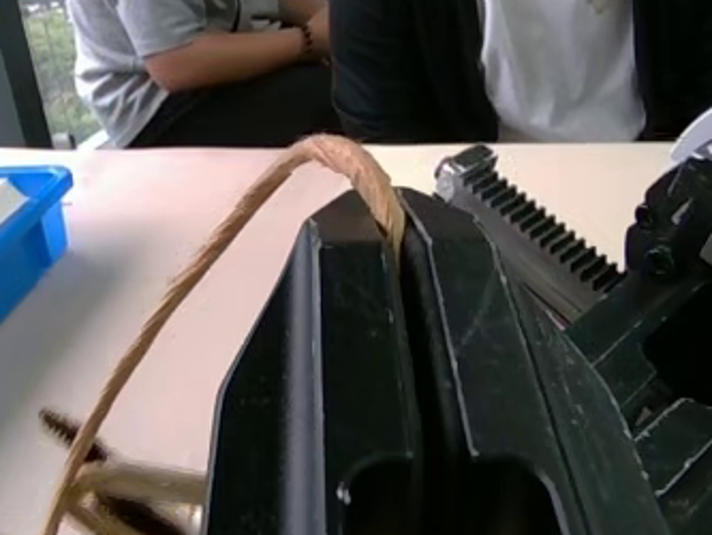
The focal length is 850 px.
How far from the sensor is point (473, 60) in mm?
893

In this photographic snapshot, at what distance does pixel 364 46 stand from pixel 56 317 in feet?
1.652

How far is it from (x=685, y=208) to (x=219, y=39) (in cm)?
112.6

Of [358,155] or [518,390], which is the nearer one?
[518,390]

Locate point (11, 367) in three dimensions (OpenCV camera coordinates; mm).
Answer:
(-195, 56, 468)

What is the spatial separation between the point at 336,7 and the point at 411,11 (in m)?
0.086

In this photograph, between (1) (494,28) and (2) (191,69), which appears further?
(2) (191,69)

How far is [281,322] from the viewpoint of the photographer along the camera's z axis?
2.87 inches

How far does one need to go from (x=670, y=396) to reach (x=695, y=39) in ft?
2.942

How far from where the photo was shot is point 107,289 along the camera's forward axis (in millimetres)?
534

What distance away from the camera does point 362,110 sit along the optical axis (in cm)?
91.8

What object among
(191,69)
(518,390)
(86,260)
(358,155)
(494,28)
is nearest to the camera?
(518,390)

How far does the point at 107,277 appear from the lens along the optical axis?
21.53 inches

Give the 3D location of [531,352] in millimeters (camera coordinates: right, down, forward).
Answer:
(14, 7, 69)

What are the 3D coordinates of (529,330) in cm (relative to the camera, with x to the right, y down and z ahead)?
(1.4, 0.5, 7.1)

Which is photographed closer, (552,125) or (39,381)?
(39,381)

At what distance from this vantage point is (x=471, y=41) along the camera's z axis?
88.6 centimetres

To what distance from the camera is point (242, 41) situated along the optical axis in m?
1.179

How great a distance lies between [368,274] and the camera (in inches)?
2.92

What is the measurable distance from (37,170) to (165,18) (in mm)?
638

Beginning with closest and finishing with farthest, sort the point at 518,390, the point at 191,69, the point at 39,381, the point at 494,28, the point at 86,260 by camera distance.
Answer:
the point at 518,390, the point at 39,381, the point at 86,260, the point at 494,28, the point at 191,69

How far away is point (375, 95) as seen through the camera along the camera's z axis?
90.5 centimetres
